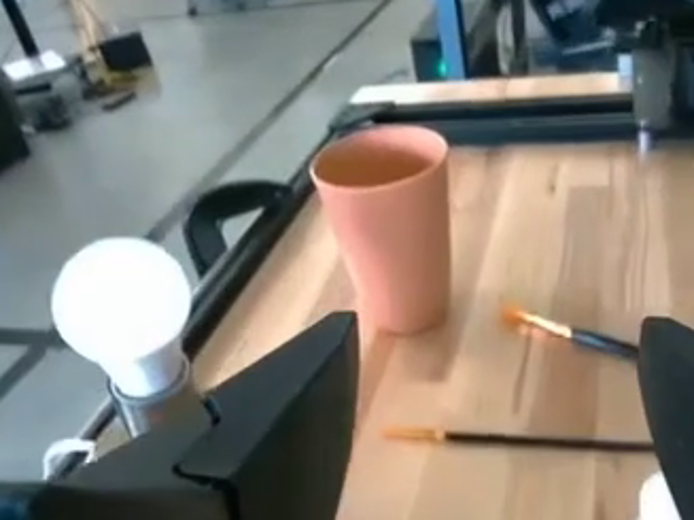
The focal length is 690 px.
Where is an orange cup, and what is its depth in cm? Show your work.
Position in the image: (359, 162)
Edges: (380, 128), (384, 330)
Size in the image = √((384 − 380)² + (330 − 128)²) = 202 px
Actual size ≈ 13.6 cm
Depth = focal length × actual size / size in the image = 690 × 13.6 / 202 = 46.5 cm
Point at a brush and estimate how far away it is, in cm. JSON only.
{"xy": [586, 338], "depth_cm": 43.7}
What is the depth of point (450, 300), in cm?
49.7
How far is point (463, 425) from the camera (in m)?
0.40
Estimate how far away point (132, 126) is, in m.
3.48
